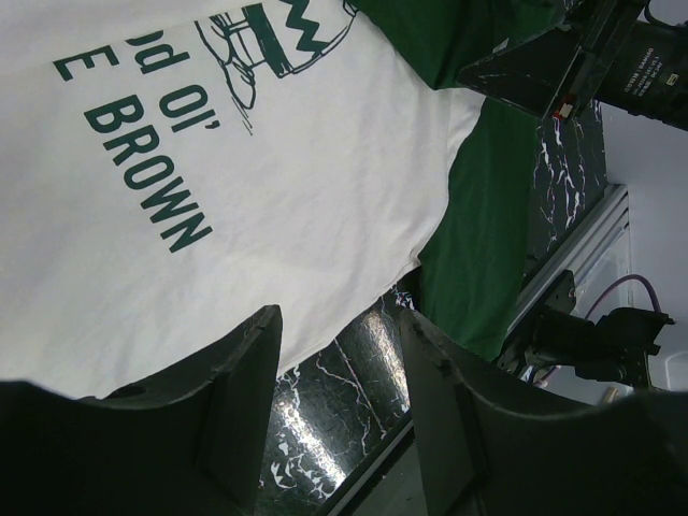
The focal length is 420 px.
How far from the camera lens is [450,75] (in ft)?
1.186

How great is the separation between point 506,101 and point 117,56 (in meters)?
0.275

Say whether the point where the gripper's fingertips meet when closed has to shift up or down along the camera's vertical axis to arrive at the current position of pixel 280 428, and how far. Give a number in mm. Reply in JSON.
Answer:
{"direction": "down", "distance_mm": 118}

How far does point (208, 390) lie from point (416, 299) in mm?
358

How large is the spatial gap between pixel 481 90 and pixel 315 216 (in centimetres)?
17.1

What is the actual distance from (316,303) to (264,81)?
0.167 m

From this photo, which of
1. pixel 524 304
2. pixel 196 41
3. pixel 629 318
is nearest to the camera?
pixel 196 41

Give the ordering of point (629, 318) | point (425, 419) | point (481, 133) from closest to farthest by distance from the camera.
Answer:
point (425, 419) → point (481, 133) → point (629, 318)

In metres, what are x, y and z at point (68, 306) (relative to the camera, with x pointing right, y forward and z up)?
(-0.157, 0.234, -0.025)

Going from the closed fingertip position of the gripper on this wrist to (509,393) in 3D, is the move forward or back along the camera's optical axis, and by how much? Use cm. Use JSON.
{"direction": "back", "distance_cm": 7.5}

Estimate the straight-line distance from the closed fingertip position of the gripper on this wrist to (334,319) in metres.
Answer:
0.202

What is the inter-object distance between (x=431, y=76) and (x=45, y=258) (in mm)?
308

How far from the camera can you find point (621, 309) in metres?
0.500

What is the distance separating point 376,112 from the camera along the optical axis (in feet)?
1.115

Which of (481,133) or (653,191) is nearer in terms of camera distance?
(481,133)

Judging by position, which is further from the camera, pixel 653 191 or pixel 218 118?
pixel 653 191

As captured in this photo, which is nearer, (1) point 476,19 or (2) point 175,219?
(2) point 175,219

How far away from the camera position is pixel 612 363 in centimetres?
46.2

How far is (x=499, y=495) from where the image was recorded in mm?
62

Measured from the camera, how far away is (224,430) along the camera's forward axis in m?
0.081

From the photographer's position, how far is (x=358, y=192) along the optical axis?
342mm

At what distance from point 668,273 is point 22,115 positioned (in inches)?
35.38

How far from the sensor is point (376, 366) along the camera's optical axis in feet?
1.318

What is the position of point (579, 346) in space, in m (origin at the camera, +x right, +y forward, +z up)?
(0.285, 0.505, -0.103)

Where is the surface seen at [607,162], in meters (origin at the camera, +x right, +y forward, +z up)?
(0.433, 0.685, 0.164)

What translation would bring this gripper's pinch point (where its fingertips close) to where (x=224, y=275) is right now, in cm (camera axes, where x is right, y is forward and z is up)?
(-8.1, 13.7, 1.0)

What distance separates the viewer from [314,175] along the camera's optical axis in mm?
315
